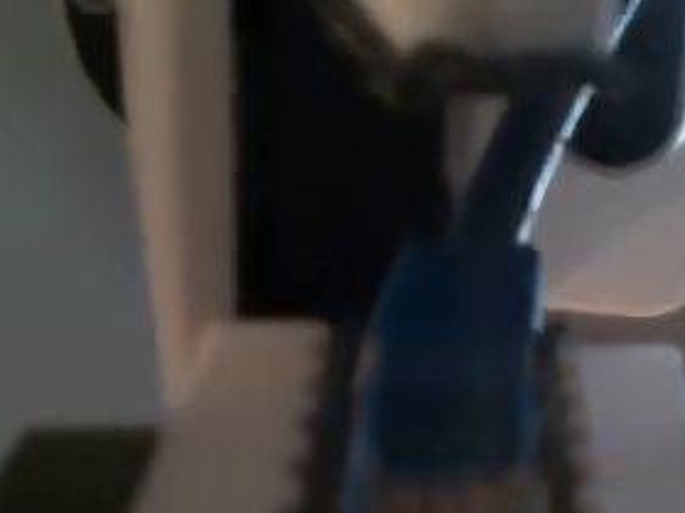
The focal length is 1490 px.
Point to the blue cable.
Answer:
[494,173]

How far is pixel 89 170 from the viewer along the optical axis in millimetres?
2102

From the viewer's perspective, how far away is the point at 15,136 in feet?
6.86

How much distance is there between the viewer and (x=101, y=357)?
78.91 inches

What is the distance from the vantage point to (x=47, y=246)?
2.03m

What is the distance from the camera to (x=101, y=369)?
1999mm

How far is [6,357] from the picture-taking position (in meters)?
1.96
